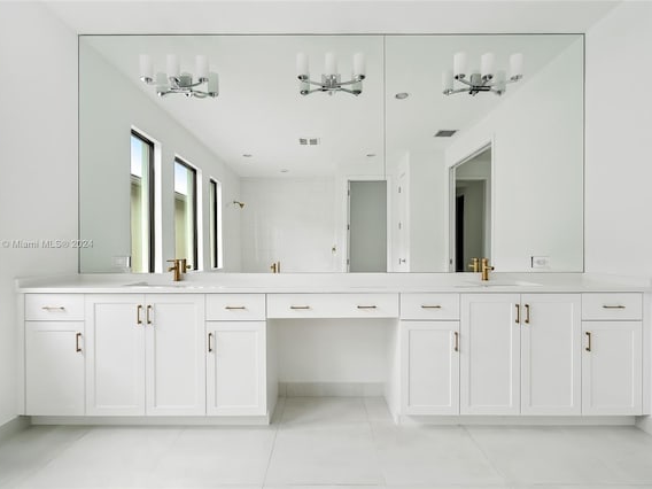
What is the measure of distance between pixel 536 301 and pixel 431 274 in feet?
2.21

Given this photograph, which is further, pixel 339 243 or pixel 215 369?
pixel 339 243

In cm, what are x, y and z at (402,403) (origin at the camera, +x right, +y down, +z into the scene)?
(44, 91, 229)

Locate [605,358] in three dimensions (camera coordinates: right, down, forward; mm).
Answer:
(1579, 646, 2293)

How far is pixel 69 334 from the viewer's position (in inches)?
87.3

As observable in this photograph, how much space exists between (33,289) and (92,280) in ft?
1.72

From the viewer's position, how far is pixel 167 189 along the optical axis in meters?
2.89

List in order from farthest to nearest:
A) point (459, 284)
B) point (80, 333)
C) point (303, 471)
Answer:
point (459, 284), point (80, 333), point (303, 471)

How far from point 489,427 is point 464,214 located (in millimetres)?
1356

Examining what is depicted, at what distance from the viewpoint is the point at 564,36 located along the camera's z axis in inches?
109

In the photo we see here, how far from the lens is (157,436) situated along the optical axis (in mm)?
2187

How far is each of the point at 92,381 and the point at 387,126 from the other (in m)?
2.43

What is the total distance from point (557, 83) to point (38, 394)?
3.83 m

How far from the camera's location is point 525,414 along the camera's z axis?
2.28m

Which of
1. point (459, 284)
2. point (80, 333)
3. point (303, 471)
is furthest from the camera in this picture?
point (459, 284)

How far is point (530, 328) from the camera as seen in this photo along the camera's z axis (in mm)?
2295

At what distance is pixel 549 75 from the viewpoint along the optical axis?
110 inches

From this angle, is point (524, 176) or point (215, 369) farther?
point (524, 176)

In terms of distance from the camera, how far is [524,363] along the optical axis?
2286 millimetres

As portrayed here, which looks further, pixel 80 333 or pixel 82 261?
pixel 82 261

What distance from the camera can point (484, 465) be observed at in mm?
1937

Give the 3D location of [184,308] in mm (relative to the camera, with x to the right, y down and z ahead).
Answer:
(-817, 366, 2252)

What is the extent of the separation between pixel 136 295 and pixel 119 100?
1.48 m
